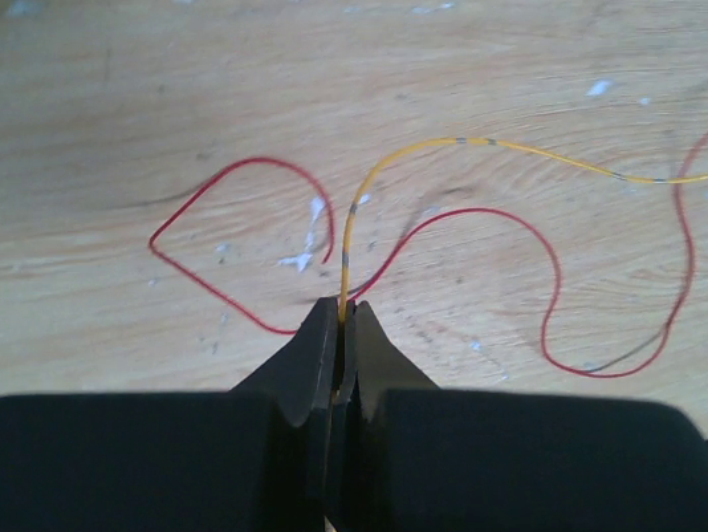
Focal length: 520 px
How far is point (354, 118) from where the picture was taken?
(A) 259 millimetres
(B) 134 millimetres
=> (A) 259 millimetres
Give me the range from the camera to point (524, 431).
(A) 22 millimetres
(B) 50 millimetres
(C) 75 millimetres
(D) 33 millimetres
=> (D) 33 millimetres
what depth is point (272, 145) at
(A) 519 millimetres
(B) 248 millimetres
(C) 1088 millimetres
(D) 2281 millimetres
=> (B) 248 millimetres
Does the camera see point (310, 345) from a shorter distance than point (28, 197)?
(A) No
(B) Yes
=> (B) Yes
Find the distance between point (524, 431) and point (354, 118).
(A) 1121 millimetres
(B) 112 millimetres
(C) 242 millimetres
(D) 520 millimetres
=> (C) 242 millimetres
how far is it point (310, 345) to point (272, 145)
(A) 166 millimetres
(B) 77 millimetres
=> (A) 166 millimetres
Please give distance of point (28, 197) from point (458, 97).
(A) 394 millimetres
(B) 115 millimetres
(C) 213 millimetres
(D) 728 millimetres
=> (C) 213 millimetres
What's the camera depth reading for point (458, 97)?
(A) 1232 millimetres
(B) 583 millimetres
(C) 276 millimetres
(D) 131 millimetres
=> (C) 276 millimetres
